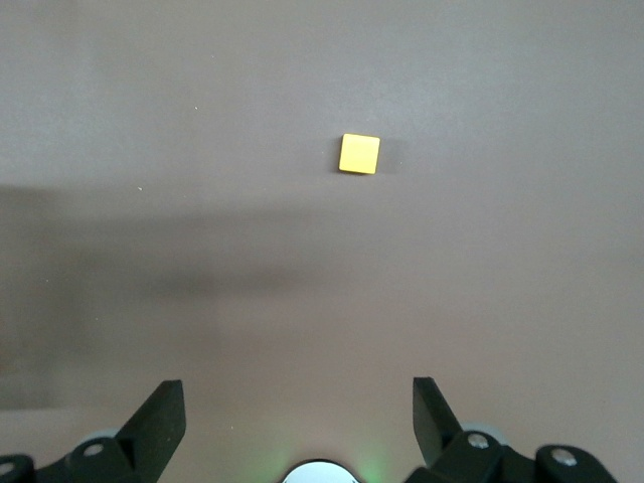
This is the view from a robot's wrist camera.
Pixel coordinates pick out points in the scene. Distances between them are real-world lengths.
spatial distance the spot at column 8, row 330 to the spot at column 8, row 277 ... 10cm
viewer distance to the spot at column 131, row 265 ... 64cm
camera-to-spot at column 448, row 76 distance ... 56cm
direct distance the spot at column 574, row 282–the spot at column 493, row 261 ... 14cm
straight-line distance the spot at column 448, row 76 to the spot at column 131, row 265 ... 57cm
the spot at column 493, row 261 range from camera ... 62cm
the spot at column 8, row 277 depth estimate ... 65cm
